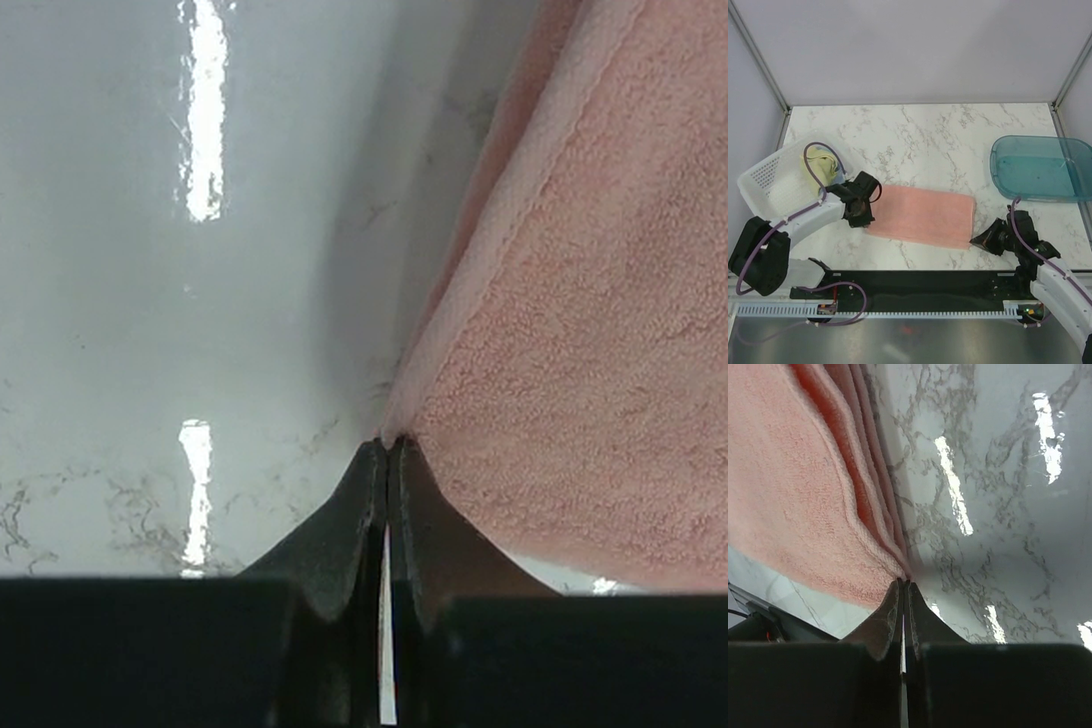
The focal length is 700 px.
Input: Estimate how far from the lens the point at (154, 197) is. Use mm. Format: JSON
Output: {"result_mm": 140}
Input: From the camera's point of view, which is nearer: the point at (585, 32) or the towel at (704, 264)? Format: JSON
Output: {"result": "point at (585, 32)"}
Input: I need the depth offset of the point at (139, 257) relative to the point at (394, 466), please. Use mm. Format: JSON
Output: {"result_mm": 21}
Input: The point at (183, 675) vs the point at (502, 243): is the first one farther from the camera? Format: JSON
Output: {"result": false}
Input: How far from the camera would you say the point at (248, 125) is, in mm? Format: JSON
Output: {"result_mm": 133}
